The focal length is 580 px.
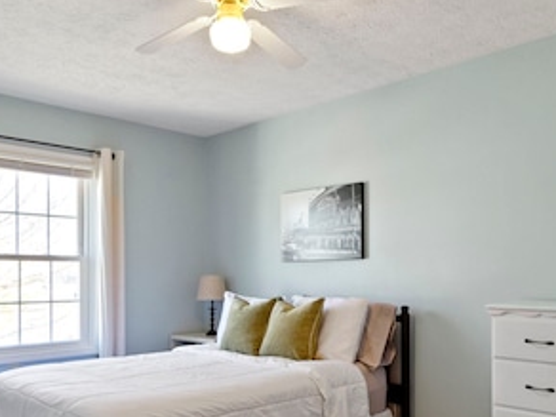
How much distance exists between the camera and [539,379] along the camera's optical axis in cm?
247

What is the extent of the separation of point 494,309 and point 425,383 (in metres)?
0.95

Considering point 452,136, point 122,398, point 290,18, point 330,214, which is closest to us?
point 122,398

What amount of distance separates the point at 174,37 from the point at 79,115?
81.8 inches

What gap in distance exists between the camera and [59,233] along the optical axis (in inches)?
170

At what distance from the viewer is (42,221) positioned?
424 cm

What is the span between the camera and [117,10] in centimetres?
281

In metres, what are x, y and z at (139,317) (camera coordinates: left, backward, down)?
(1.08, -4.57, 0.87)

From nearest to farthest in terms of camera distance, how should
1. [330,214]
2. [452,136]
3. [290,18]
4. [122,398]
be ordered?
[122,398], [290,18], [452,136], [330,214]

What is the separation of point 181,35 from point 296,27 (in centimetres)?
64

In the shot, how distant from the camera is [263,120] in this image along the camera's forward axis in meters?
4.63

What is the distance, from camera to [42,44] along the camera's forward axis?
10.5ft

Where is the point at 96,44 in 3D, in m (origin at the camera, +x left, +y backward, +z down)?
(0.94, -3.21, -0.84)

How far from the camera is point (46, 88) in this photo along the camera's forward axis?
3.90 metres

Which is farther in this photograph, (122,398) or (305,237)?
(305,237)

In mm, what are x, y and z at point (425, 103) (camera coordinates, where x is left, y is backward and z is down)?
(-899, -3548, -622)

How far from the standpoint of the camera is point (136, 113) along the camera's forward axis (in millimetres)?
4463

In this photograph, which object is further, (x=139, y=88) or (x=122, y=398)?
(x=139, y=88)

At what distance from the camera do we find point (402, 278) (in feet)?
11.7

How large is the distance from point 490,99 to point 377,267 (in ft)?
3.98

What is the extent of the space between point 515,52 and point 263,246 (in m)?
2.28

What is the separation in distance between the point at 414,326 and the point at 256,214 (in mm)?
1692
